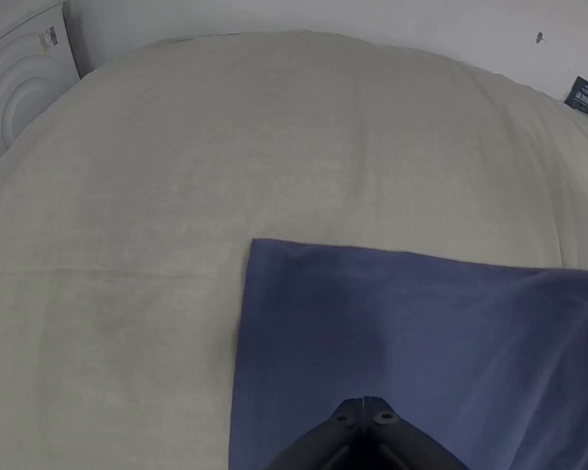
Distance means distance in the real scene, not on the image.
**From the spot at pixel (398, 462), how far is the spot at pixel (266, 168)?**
roughly 271 millimetres

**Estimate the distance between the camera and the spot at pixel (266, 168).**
It's about 288 millimetres away.

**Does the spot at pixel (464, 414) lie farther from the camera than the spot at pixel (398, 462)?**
Yes.

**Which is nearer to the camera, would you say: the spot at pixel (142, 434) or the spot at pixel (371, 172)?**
That would be the spot at pixel (142, 434).

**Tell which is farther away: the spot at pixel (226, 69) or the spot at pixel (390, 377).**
The spot at pixel (226, 69) is the farther one.

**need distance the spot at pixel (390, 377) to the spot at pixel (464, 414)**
approx 58 millimetres

